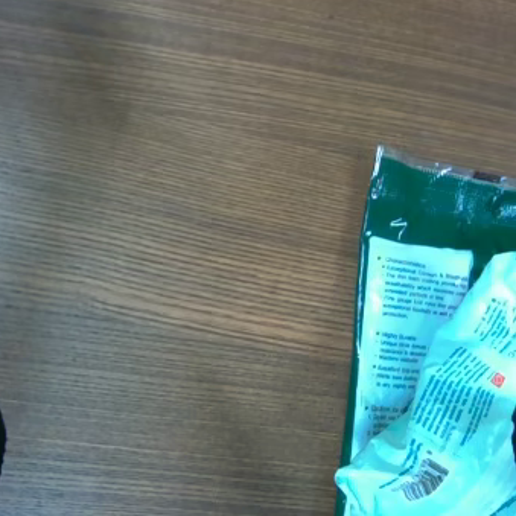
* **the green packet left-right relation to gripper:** right
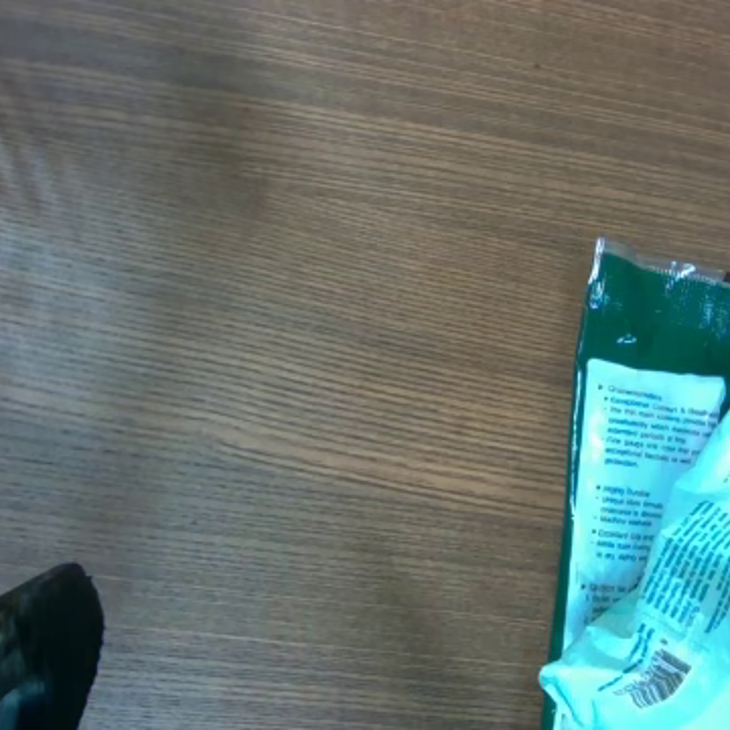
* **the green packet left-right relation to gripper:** right
